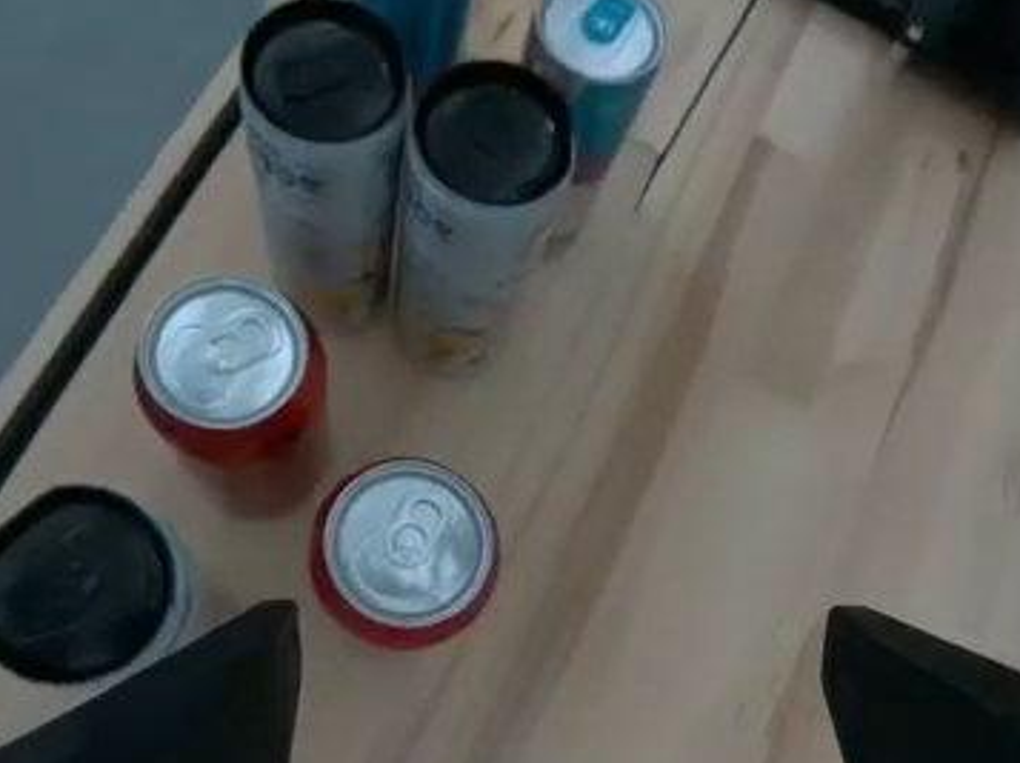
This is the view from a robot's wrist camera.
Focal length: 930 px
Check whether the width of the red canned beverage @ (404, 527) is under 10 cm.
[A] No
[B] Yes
B
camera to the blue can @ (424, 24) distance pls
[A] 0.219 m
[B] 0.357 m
B
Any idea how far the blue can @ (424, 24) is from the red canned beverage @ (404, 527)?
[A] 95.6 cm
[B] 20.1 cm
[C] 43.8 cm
B
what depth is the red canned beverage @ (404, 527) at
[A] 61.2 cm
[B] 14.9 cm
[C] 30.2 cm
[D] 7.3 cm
C
